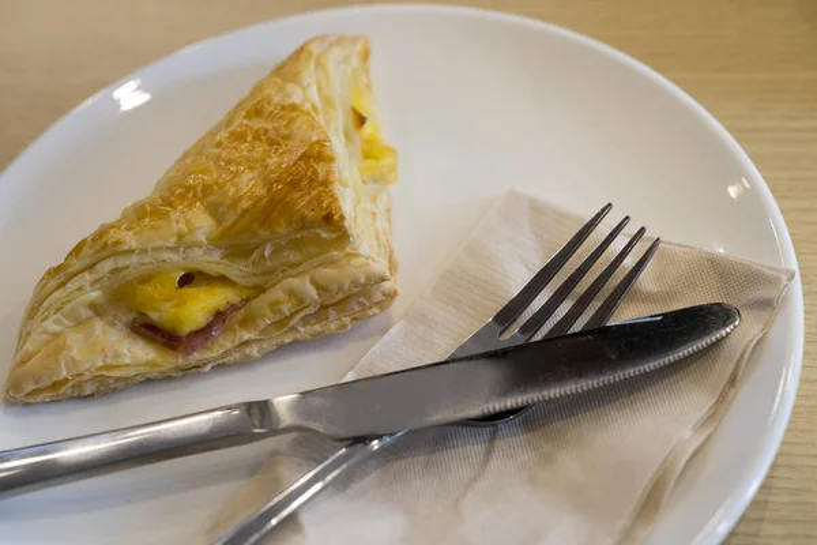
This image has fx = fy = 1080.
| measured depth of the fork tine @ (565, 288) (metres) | 0.270 |
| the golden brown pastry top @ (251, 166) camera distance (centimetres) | 28.5 |
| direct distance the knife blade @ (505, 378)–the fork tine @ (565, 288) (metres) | 0.034 |
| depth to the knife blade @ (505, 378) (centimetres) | 24.8 |
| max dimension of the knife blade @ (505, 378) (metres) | 0.107 |
